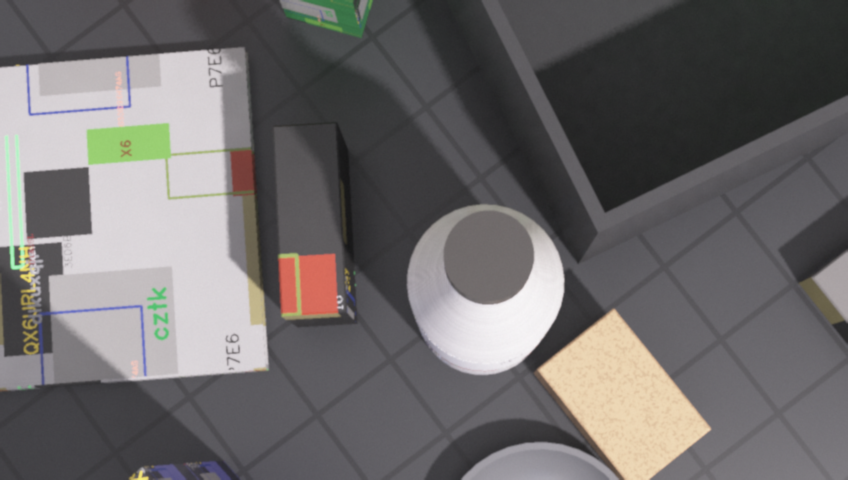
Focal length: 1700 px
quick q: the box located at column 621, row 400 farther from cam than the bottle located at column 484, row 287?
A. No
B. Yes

B.

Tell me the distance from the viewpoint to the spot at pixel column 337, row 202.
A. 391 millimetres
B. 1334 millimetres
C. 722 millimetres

C.

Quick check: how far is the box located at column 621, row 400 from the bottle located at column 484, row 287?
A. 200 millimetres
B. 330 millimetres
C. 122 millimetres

A.

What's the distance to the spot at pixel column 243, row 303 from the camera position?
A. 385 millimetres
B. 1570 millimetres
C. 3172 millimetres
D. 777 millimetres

D.

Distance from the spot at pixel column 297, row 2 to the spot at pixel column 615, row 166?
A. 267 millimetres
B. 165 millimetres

B.

